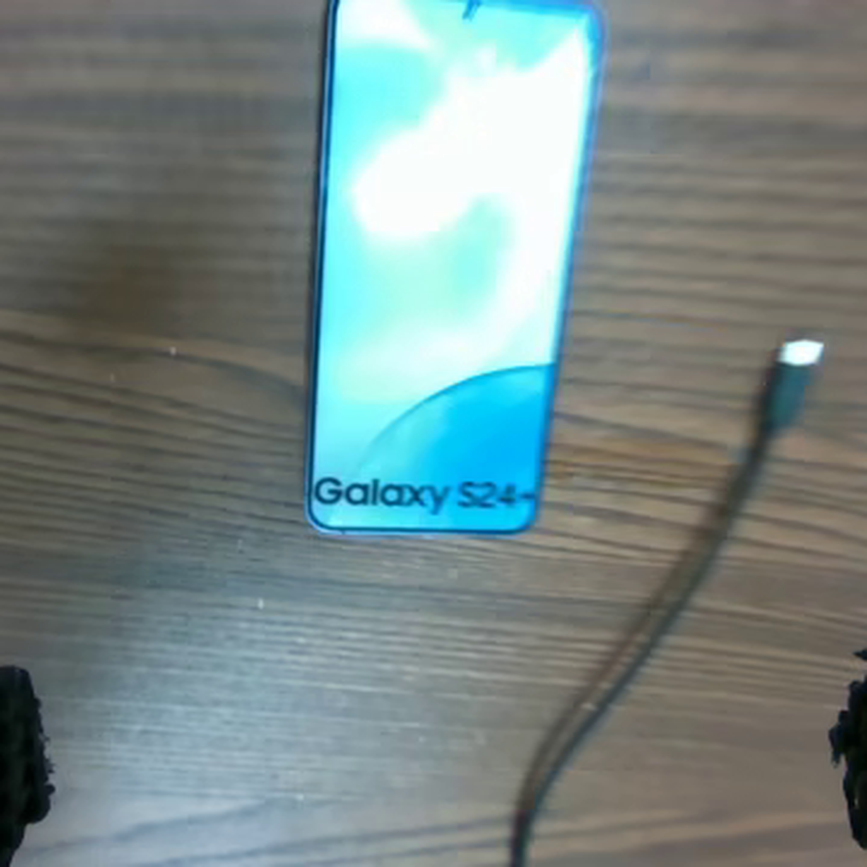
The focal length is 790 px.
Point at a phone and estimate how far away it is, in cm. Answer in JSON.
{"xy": [463, 75], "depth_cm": 21.3}
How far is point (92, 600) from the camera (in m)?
0.250
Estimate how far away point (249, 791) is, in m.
0.280
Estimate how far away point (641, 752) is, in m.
0.303
